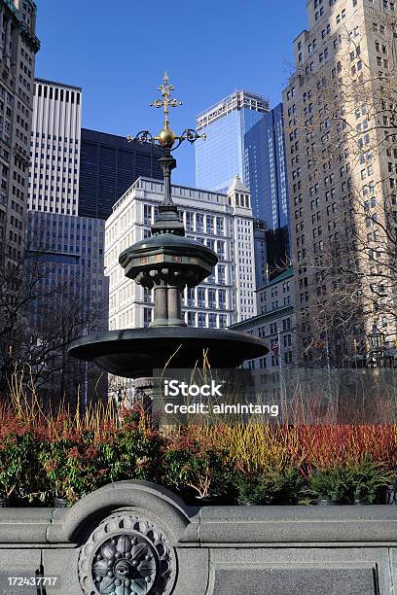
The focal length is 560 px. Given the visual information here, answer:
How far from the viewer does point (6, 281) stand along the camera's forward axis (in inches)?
1211

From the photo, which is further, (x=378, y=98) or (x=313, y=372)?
(x=378, y=98)

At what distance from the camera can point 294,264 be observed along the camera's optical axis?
20.7 m

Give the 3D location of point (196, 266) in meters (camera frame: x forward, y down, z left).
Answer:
(14.18, -0.78, 0.06)

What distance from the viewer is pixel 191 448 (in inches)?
255

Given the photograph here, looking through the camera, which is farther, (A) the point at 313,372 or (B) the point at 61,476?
(A) the point at 313,372

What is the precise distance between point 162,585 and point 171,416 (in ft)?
10.2

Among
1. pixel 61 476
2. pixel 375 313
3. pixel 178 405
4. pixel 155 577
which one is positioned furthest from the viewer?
pixel 375 313

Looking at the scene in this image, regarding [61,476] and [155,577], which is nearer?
[155,577]

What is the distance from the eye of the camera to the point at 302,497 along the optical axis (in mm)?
6152

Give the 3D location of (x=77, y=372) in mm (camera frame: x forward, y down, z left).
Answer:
(40438, 5461, 8773)

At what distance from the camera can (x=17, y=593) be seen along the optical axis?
197 inches

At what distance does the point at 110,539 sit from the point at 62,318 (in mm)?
34432

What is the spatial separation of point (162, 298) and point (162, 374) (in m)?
5.95

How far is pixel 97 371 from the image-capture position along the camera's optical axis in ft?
148

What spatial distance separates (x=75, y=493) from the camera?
19.2 ft

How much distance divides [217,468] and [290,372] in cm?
246

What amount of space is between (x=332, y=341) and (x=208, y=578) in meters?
46.5

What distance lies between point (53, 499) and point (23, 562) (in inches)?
48.3

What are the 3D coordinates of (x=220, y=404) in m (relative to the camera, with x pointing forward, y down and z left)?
(7.90, 1.52, -0.31)

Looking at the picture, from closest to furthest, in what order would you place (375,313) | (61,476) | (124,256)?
(61,476) < (124,256) < (375,313)

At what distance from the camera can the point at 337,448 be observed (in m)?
6.84

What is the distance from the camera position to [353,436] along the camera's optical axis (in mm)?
7098
